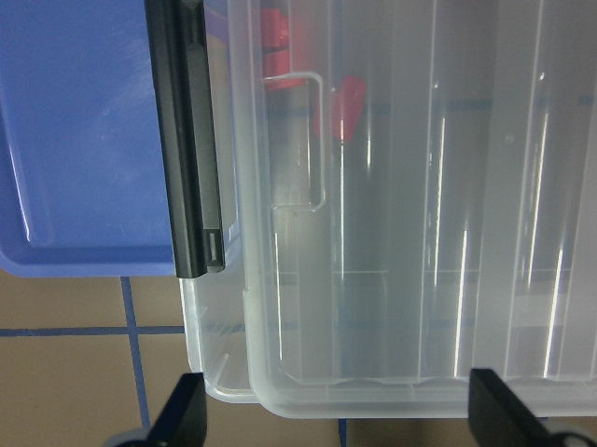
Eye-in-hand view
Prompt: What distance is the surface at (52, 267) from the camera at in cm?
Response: 44.7

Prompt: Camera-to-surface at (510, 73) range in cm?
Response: 41.2

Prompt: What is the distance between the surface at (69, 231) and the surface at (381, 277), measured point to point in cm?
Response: 33.9

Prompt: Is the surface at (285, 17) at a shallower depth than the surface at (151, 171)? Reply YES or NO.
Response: YES

